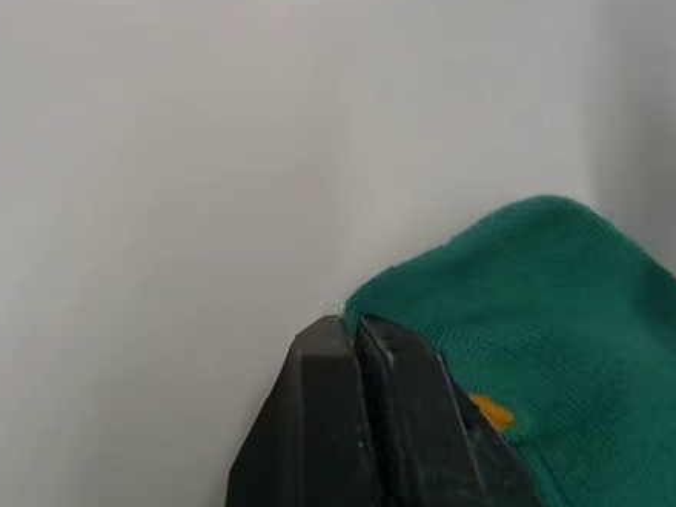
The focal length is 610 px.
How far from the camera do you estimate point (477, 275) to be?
110 millimetres

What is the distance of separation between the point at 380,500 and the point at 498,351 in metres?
0.049

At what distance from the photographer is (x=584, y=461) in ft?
0.305

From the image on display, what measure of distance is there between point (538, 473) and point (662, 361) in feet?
0.103

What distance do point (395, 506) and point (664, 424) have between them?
58mm

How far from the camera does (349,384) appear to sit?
0.069 m

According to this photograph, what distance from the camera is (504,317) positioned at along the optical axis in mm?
107

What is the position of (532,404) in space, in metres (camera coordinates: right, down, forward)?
(0.031, 0.024, 0.098)

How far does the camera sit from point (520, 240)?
0.113 metres

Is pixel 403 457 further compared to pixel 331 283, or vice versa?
pixel 331 283

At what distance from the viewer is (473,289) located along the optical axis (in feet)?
0.358

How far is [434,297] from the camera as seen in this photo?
107 mm

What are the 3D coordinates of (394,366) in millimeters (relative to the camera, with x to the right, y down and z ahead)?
(7, 13, 72)

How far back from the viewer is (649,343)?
0.108 meters

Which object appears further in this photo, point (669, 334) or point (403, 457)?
point (669, 334)

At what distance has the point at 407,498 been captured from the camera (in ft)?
0.198

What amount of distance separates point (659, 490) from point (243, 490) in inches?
2.58

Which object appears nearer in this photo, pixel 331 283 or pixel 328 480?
pixel 328 480

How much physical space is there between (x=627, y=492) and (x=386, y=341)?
0.045 metres

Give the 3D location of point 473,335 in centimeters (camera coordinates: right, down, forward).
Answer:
(2.3, 1.4, 10.4)
